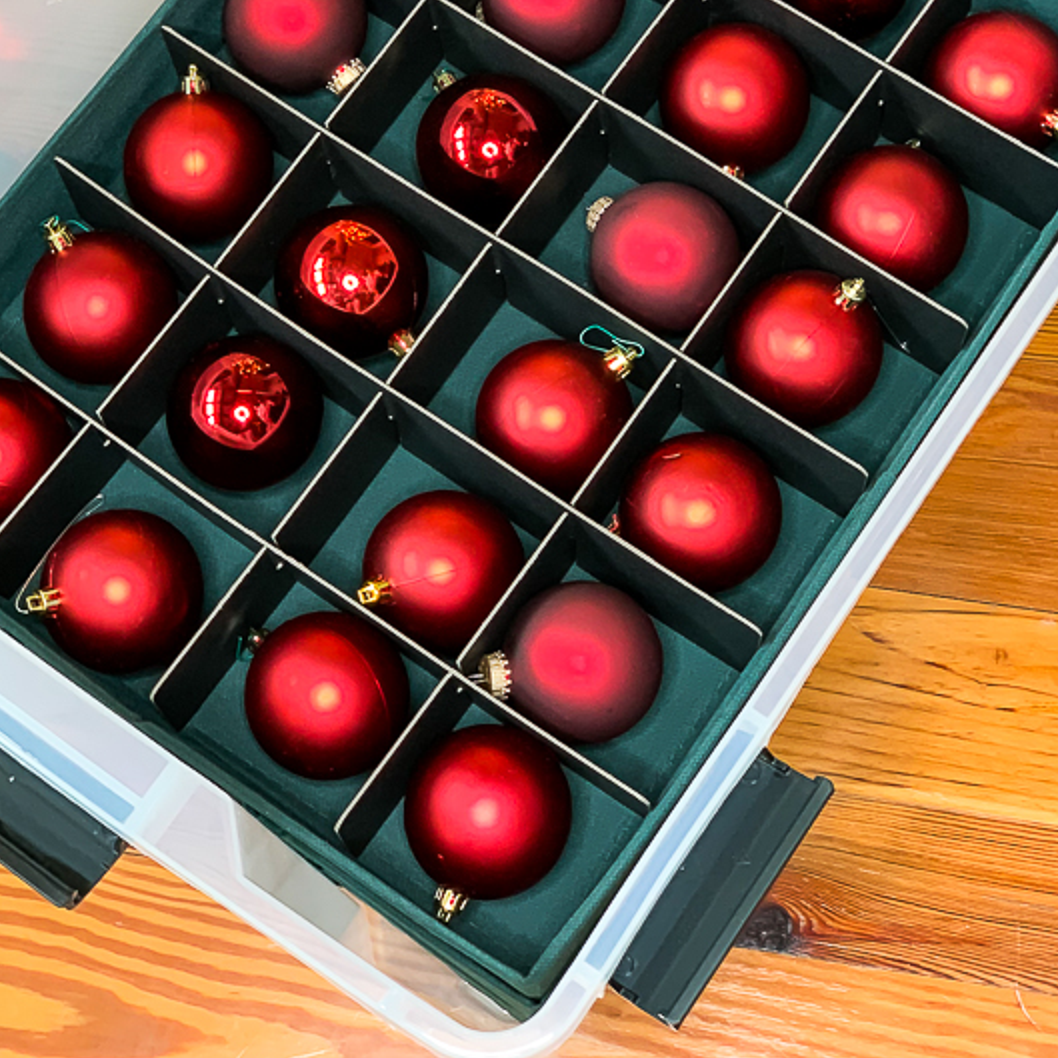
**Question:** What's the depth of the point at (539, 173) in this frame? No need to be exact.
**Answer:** 1.18 meters.

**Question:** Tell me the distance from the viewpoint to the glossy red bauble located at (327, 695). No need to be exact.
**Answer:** 1.11 meters.

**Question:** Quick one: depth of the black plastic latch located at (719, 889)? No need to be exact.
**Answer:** 1.10 meters.

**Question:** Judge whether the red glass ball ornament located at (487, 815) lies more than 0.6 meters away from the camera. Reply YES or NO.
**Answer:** YES.

